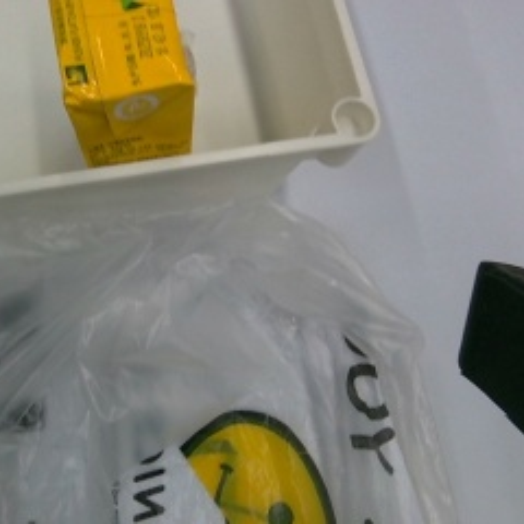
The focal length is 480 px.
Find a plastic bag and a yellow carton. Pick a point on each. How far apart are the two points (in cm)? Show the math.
Plastic bag: at (208, 346), depth ≈ 22.8 cm
Yellow carton: at (127, 81), depth ≈ 14.2 cm
Gap in the image plane ≈ 9.8 cm
Depth gap = 22.8 - 14.2 = 8.6 cm
Total distance = √(gap in the image plane² + depth gap²) = √(9.8² + 8.6²) = 13.0 cm
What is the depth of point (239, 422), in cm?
22.3
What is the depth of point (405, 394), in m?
0.176
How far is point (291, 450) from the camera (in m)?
0.221
